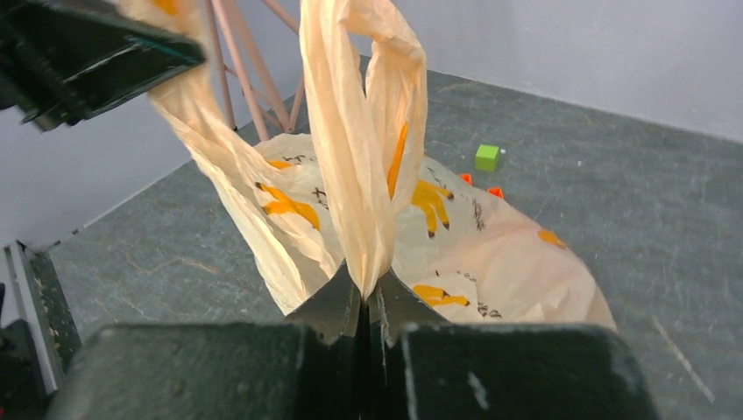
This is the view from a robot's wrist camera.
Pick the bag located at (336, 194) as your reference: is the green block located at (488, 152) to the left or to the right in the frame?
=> right
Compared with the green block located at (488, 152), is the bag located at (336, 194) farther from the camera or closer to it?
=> closer
